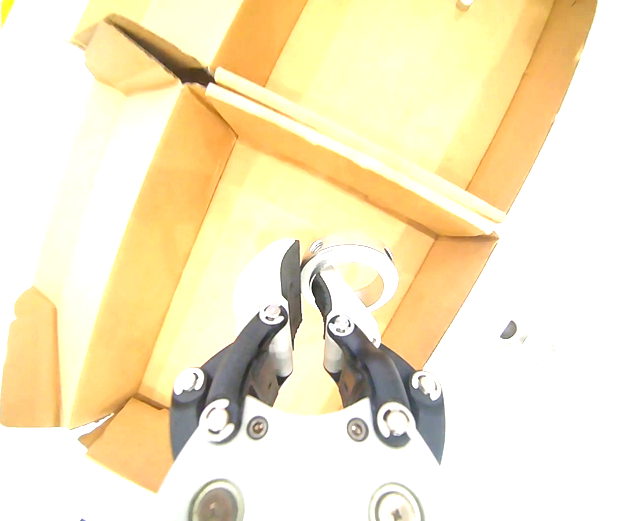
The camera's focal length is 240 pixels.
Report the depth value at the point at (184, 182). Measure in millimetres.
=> 185
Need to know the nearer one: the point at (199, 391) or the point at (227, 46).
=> point at (199, 391)
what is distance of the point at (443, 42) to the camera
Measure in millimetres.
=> 192
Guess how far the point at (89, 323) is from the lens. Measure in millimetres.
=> 179
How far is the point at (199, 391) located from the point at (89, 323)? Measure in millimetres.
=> 180
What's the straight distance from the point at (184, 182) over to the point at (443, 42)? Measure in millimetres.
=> 255
